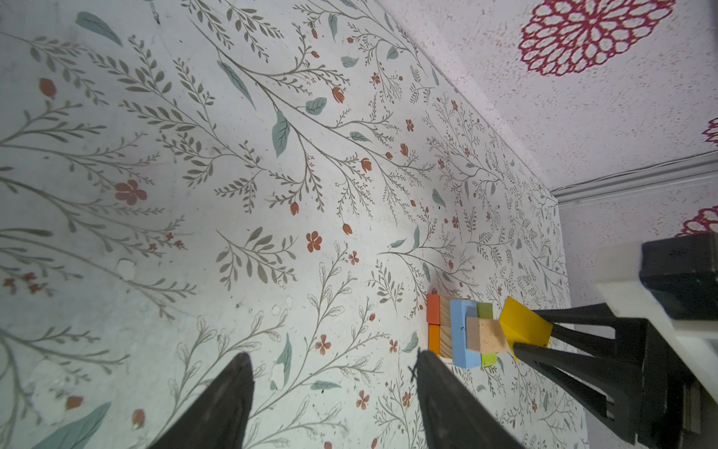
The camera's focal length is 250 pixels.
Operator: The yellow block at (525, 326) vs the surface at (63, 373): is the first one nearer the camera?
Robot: no
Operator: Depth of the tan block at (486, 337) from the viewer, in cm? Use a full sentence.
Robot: In this image, the depth of the tan block at (486, 337) is roughly 24.5 centimetres.
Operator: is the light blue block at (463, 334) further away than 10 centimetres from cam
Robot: yes
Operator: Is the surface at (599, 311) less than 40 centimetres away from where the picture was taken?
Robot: yes
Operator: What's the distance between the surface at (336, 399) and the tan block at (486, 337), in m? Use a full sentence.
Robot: The Euclidean distance from the surface at (336, 399) to the tan block at (486, 337) measures 0.154 metres.
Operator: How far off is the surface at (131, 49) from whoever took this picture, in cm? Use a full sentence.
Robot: In camera coordinates, the surface at (131, 49) has a depth of 16.5 centimetres.
